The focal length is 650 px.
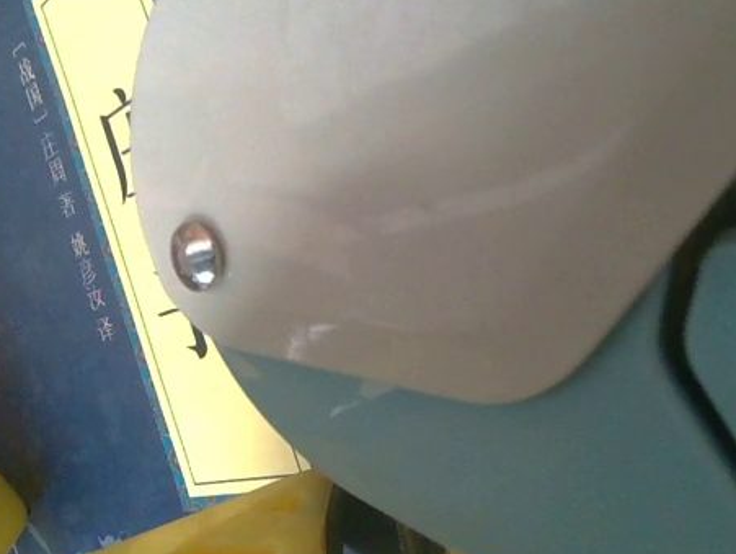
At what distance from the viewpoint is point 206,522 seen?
73mm

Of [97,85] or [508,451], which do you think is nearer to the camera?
[508,451]

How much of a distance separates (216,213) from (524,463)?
0.106ft

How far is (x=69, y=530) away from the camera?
0.453 feet

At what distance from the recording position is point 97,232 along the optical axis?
0.11 m

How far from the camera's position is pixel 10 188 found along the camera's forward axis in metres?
0.13

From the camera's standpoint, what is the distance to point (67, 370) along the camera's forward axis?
5.00 inches

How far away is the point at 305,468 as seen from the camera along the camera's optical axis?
9.5 centimetres

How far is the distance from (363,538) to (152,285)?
0.05 metres

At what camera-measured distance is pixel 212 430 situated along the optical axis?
0.344ft

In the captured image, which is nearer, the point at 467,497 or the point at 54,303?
the point at 467,497

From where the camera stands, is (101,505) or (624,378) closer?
(624,378)

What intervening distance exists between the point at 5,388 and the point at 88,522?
3.7 centimetres

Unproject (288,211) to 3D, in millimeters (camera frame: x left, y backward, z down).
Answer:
(6, -50, -5)

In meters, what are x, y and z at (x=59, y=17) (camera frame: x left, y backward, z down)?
(0.052, -0.107, -0.044)

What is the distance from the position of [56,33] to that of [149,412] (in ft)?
0.22

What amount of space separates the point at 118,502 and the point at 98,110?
0.07 m

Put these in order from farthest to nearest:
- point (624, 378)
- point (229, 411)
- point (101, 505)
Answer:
1. point (101, 505)
2. point (229, 411)
3. point (624, 378)

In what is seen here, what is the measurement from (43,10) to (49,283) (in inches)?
1.96

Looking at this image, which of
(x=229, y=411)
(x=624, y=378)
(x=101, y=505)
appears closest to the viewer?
(x=624, y=378)

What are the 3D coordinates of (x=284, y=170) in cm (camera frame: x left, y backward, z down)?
(0.6, -4.9, -0.8)

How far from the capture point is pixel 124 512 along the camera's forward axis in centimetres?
12.3

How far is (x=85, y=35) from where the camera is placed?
0.340 ft
